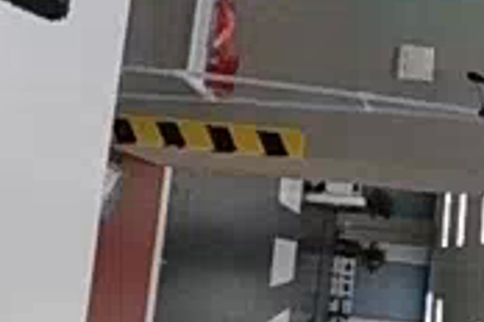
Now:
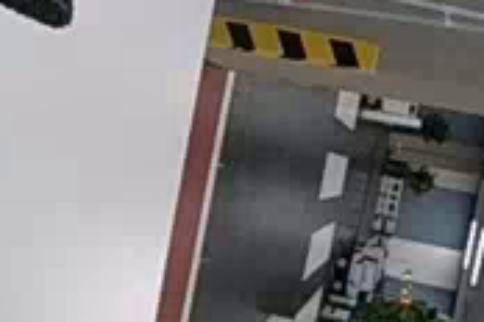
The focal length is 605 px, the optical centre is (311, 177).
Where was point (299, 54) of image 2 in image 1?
[229, 146]
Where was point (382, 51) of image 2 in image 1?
[308, 138]
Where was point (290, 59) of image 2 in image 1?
[221, 152]
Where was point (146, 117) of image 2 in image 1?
[44, 229]
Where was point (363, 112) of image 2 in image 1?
[307, 195]
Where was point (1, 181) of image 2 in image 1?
out of view
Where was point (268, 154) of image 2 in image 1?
[213, 246]
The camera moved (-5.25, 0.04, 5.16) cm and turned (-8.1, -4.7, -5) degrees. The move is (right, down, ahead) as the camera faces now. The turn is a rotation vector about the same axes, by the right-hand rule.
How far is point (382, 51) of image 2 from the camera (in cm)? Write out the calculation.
Same point in image 1: (308, 138)
Lens distortion: small
Without the rotation = (308, 138) rotated by (8.1, 4.7, 5) degrees = (365, 53)
Parallax in x = 365 - 382 = -17 px
Pixels from centre = 365 - 311 = 54 px
Depth = (focal length · move right - pixels from centre · move ahead) / parallax = (605 · (-5.25) - 54 · 5.16) / (-17) = (-3176.25 - 278.64) / (-17) = -3454.89 / (-17) = 203.2 cm
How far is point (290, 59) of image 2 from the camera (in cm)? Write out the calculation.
Same point in image 1: (221, 152)
Lens distortion: small
Without the rotation = (221, 152) rotated by (8.1, 4.7, 5) degrees = (276, 60)
Parallax in x = 276 - 290 = -14 px
Pixels from centre = 276 - 311 = -35 px
Depth = (focal length · move right - pixels from centre · move ahead) / parallax = (605 · (-5.25) - (-35) · 5.16) / (-14) = (-3176.25 - (-180.6)) / (-14) = -2995.65 / (-14) = 214.0 cm
